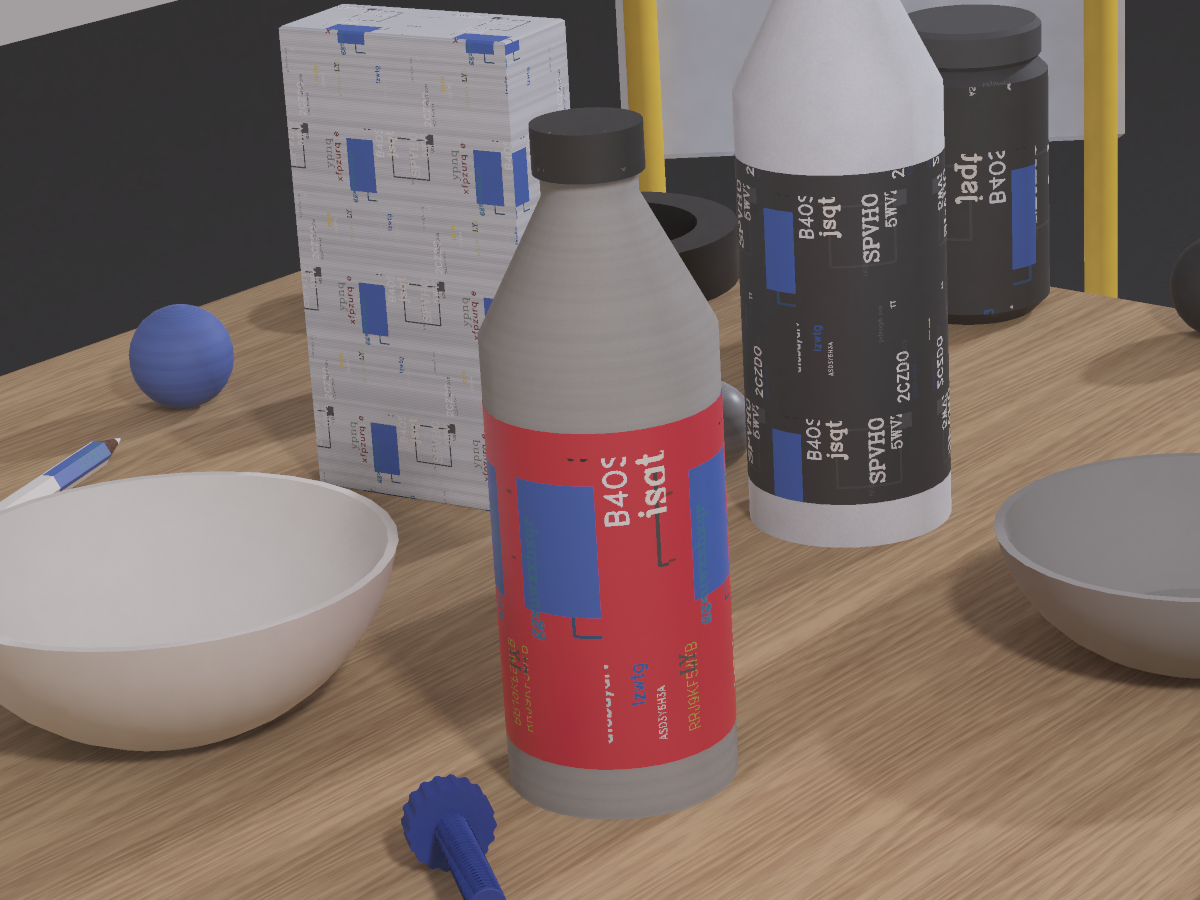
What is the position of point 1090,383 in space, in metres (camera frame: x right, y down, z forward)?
(0.183, -0.025, 1.169)

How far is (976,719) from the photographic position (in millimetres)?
898

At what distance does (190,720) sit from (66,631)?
0.328 feet

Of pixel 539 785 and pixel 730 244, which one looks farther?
pixel 730 244

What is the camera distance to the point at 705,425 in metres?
0.828

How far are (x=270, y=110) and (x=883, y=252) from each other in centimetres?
478.8

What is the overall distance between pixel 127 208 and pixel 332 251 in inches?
161.50

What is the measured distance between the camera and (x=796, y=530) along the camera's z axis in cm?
103.3

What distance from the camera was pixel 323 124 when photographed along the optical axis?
3.478ft

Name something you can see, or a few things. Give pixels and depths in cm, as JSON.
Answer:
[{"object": "box", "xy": [410, 227], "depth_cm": 105.5}, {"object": "bowl", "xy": [180, 590], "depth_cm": 98.1}]

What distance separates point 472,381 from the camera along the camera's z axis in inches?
41.84

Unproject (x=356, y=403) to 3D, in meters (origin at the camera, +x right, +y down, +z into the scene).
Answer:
(-0.085, -0.016, 1.092)

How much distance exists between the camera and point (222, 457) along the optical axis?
1146 mm

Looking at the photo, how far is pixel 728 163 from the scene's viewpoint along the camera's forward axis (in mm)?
5164

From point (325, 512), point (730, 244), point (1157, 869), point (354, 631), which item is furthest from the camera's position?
point (730, 244)

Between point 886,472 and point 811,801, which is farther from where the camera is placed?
point 886,472

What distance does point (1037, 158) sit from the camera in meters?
1.227

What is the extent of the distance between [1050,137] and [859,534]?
165.6 cm
